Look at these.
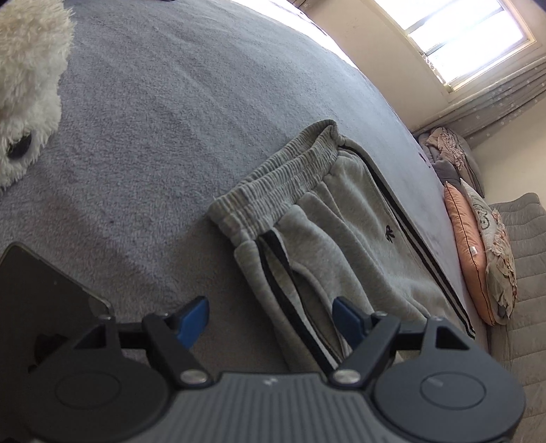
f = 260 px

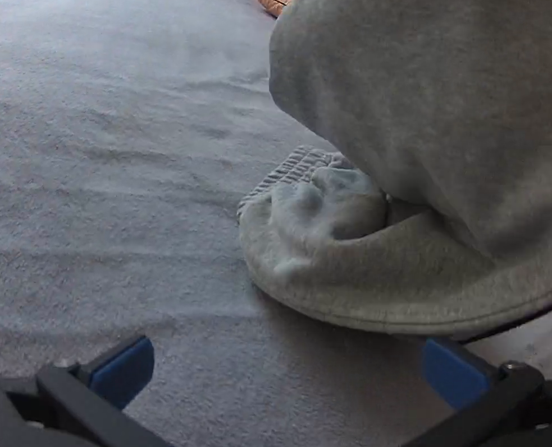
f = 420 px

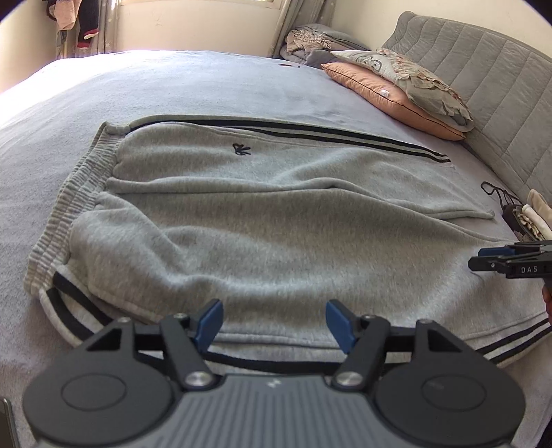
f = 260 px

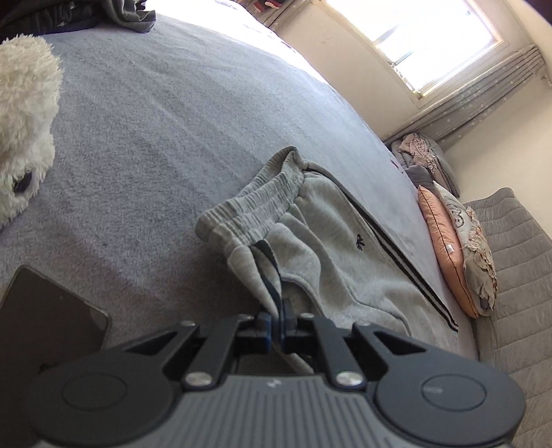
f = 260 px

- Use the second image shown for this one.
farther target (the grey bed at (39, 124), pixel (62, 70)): pixel (62, 70)
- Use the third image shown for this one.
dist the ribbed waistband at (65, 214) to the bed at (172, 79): 610 mm
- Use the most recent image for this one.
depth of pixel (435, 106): 1786 mm
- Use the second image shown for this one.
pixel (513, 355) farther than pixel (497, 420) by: 254 mm
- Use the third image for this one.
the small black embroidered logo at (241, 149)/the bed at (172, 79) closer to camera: the small black embroidered logo
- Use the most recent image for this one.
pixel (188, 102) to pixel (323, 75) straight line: 2330 mm
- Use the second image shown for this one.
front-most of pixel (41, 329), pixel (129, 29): pixel (41, 329)
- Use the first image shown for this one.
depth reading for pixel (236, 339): 158 mm
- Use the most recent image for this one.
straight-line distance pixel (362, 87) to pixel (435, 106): 719 mm
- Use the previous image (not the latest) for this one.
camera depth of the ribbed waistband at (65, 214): 164 mm
